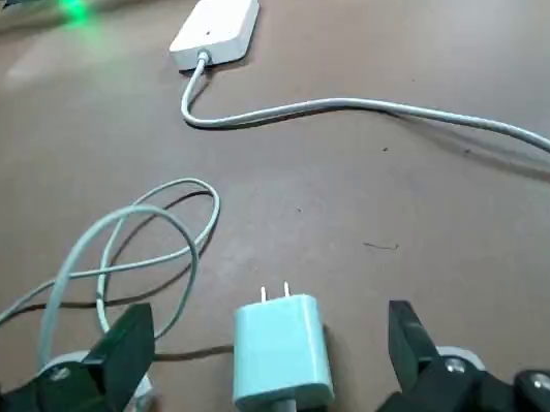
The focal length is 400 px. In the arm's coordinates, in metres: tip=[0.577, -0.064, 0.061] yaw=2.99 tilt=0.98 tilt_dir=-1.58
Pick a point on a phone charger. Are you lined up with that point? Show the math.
Phone charger: at (283, 353)
Going straight down, the gripper lands at: (293, 343)
Gap right in the image ~ -0.004 m
Gap up in the image ~ -0.004 m
Image right, in the arm's axes = (cos(yaw), sin(yaw)) = (cos(2.99), sin(2.99)) = (-0.989, 0.151)
Image up, in the arm's axes = (-sin(yaw), cos(yaw)) = (-0.151, -0.989)
Move = gap right * image right + gap up * image up = -0.004 * (-0.989, 0.151) + (-0.004) * (-0.151, -0.989) = (0.005, 0.003) m
Target = tip + move = (0.577, -0.064) + (0.005, 0.003) = (0.582, -0.061) m
Distance to move = sqrt(0.005**2 + 0.003**2) = 0.006 m
Lined up (within 0.02 m)? 0.006 < 0.02, so yes
